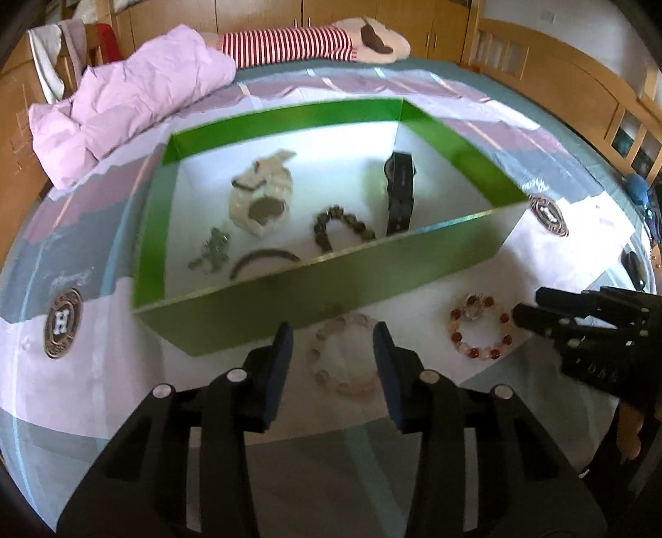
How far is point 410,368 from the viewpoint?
8.3 cm

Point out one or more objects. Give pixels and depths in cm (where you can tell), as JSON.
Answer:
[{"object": "red bead bracelet", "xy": [481, 332]}, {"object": "dark bead bracelet", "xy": [342, 226]}, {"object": "pale pink bead bracelet", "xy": [344, 353]}, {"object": "dark bangle", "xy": [265, 253]}, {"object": "green box", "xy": [331, 270], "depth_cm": 12.3}, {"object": "cream pouch", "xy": [263, 199]}]

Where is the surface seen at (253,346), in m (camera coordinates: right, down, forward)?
(-0.052, 0.052, 0.160)

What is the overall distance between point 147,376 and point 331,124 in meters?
0.302

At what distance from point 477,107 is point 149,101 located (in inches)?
30.81

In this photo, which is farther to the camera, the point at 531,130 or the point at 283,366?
the point at 531,130

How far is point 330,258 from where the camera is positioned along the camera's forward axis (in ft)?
0.376

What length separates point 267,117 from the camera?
228mm

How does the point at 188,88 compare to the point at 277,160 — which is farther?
the point at 188,88

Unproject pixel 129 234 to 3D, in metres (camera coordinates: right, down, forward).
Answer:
(-0.218, -0.035, 0.211)

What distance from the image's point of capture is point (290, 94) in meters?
0.425

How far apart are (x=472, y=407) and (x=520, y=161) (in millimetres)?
464

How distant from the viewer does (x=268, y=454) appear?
0.120m

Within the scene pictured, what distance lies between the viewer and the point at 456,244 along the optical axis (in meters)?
0.153

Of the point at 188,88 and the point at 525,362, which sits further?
the point at 188,88

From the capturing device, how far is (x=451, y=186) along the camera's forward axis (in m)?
0.239

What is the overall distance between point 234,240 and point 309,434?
162 mm

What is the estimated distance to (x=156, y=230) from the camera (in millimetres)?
143
